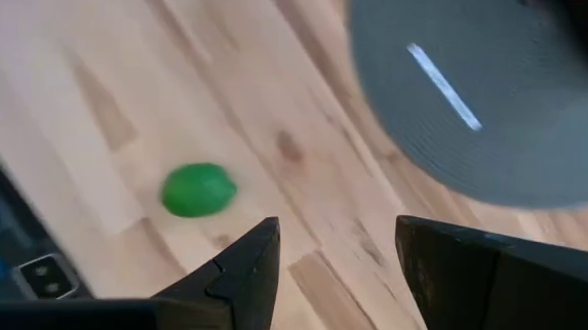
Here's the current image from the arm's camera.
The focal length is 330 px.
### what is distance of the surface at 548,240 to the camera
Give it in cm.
31.5 centimeters

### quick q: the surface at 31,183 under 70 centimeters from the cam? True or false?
true

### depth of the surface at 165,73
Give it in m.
0.329 meters

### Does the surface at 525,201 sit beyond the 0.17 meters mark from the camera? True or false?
true

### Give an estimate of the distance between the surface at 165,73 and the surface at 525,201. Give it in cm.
37.4 centimeters

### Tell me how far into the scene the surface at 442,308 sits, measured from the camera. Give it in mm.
75 millimeters

